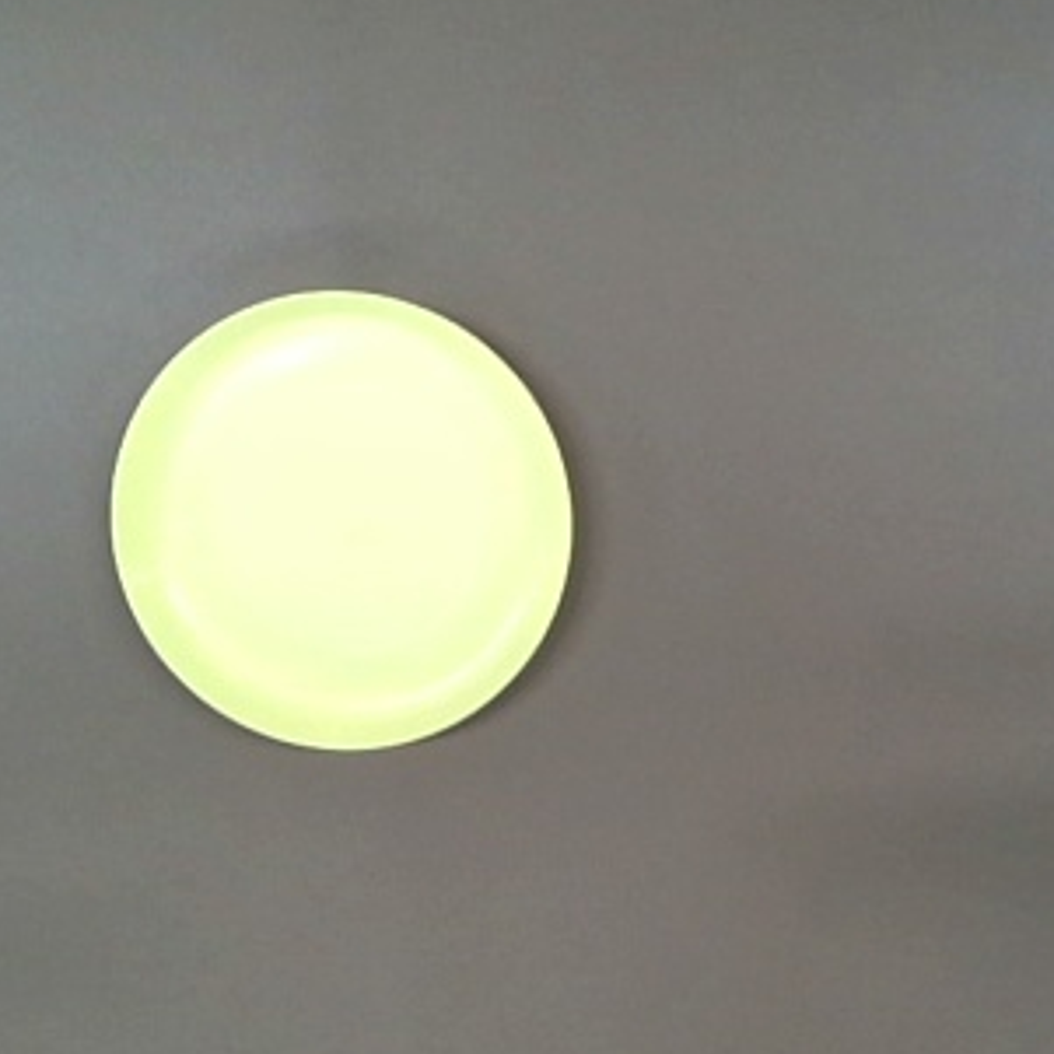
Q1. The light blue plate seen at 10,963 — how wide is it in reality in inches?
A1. No light blue plate in view.

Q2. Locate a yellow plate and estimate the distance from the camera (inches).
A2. 341,519, 21.9 inches

